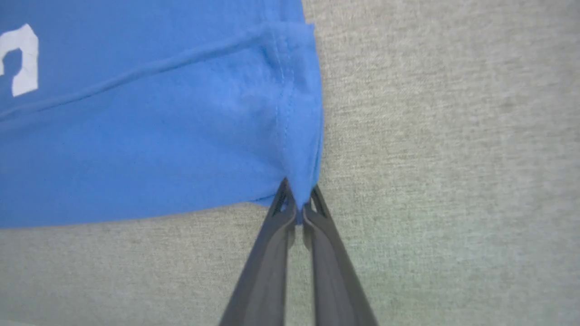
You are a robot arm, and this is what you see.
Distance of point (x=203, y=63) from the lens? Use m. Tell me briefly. Point (x=203, y=63) appears at a camera distance of 0.11 m.
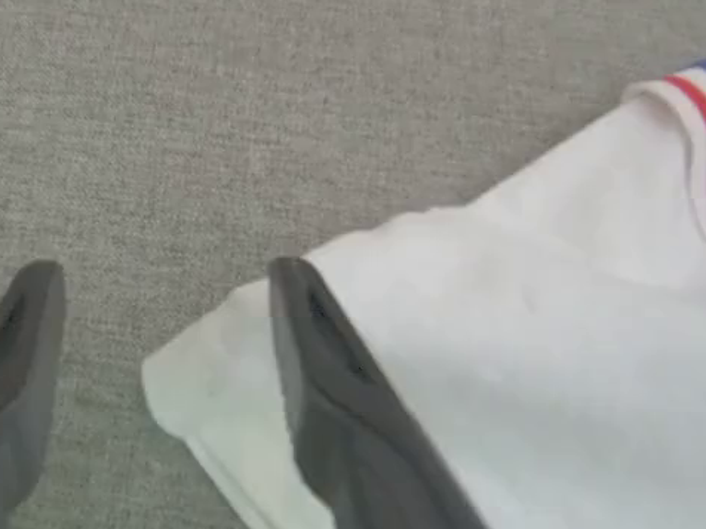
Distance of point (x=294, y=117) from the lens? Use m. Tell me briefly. Point (x=294, y=117) appears at a camera distance of 0.16 m.
